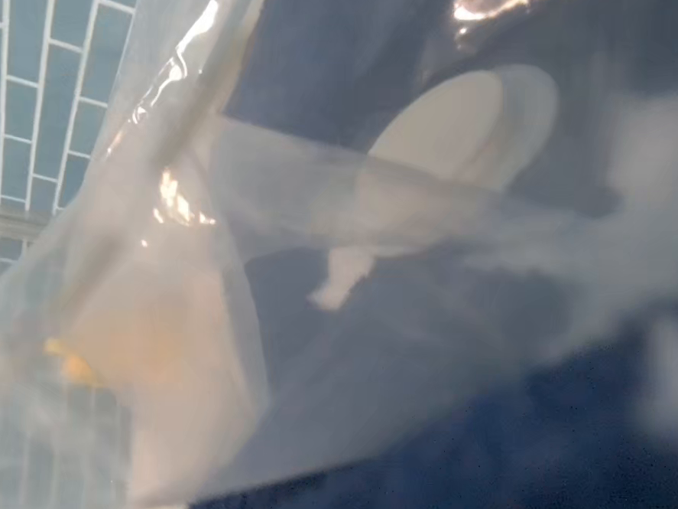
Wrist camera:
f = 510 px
the spot at (19, 222) depth beyond the spot at (25, 40) - 0.195 m
depth of the spot at (6, 168) - 0.616 m
the spot at (2, 117) camera range - 0.555 m
